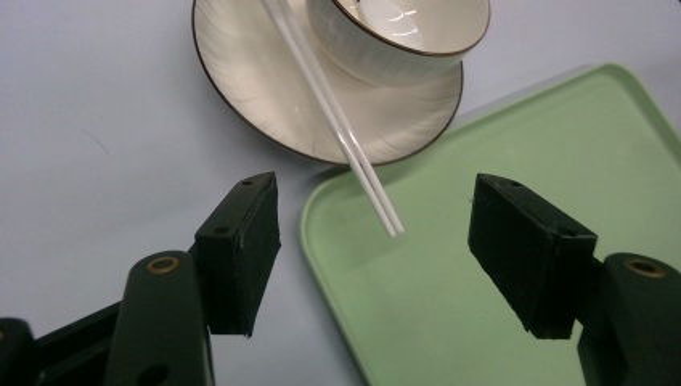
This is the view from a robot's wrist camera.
Query: Okay, how far behind point (161,180) does point (460,209) sit? No need to be exact. Write numbers in words.
Result: Five centimetres
Query: Range to the white brown-rimmed plate seen at (249,89)? No need to be exact. Write numbers in words.
Result: Twenty-two centimetres
Query: Which sits further from the lens, point (522,272) or point (190,126)?
Result: Point (190,126)
Query: i need the depth for point (174,71)
No need to be exact. Write numbers in words.
Result: Twenty-two centimetres
